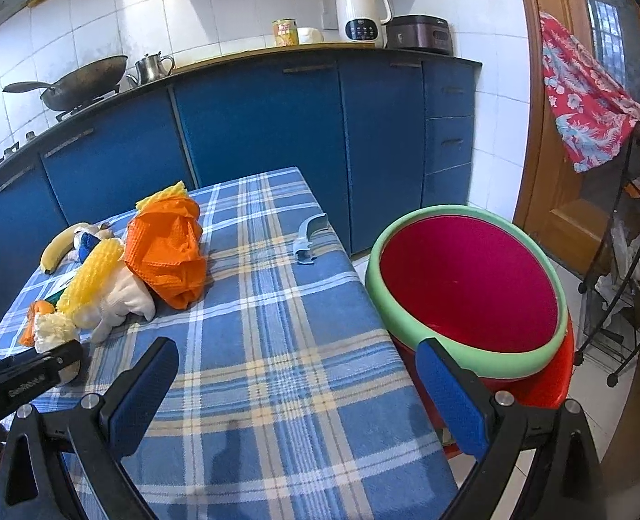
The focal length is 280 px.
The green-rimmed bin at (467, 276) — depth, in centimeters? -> About 38.9 centimeters.
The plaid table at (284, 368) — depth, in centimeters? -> About 18.0 centimeters.
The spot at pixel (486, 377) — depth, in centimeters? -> About 18.0 centimeters.
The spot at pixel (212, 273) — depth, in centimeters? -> About 27.0 centimeters.
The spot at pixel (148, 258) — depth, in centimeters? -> About 20.9 centimeters.
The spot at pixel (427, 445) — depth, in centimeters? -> About 12.5 centimeters.
